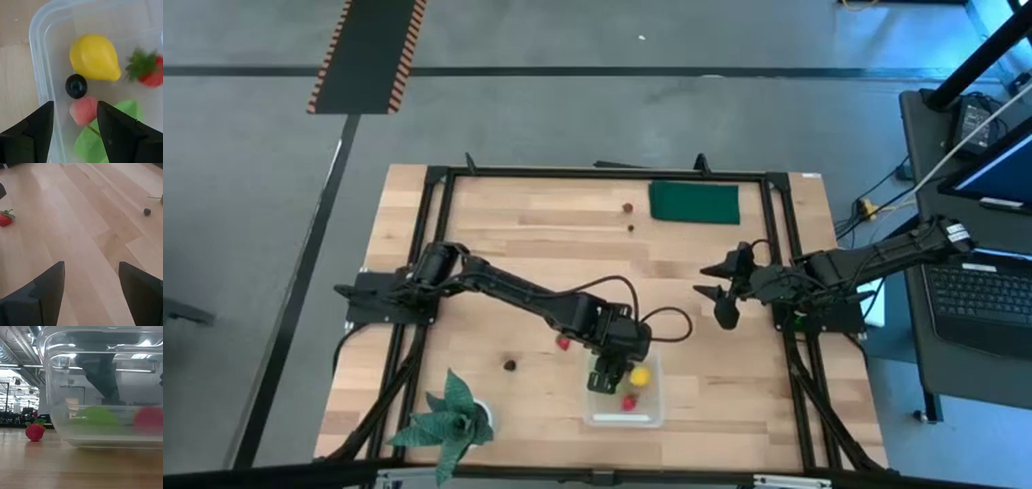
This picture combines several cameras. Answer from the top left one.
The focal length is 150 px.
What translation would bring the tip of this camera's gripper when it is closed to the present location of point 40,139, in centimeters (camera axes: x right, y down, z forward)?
(-1.4, 0.8, -4.1)

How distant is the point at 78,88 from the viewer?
147mm

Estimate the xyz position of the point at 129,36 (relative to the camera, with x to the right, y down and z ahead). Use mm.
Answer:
(59, -56, 193)

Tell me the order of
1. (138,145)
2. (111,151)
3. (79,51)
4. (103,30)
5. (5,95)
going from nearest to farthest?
(138,145) < (111,151) < (79,51) < (5,95) < (103,30)

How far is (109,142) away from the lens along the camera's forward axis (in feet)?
0.265

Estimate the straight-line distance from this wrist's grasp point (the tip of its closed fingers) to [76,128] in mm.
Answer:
75

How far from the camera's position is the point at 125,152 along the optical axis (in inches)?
2.51

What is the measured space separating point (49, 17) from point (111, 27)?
0.257ft

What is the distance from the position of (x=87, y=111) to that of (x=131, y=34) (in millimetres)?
116

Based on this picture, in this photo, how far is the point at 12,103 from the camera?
0.164 metres

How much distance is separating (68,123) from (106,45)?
98mm

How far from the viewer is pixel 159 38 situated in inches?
7.86

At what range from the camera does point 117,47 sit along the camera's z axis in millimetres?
189

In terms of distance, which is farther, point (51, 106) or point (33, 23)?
point (33, 23)

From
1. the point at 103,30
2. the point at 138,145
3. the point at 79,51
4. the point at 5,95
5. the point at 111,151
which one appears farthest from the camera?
the point at 103,30

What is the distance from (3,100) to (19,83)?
0.028 metres

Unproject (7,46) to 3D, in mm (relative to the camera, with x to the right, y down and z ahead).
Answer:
(-90, -42, 167)

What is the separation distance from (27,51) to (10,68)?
0.095 ft

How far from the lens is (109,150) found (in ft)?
0.266

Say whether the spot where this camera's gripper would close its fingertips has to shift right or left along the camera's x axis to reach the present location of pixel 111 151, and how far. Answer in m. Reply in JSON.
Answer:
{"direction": "right", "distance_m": 0.021}

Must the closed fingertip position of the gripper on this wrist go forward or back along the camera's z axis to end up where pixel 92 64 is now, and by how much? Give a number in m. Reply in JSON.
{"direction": "forward", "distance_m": 0.031}

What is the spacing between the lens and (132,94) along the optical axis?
0.614 feet

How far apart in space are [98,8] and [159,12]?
0.078 m

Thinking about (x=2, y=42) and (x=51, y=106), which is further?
(x=2, y=42)

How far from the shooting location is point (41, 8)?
0.174 meters

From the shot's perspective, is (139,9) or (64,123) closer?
(64,123)

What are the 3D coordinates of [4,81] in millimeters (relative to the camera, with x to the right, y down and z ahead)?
(-92, 0, 164)
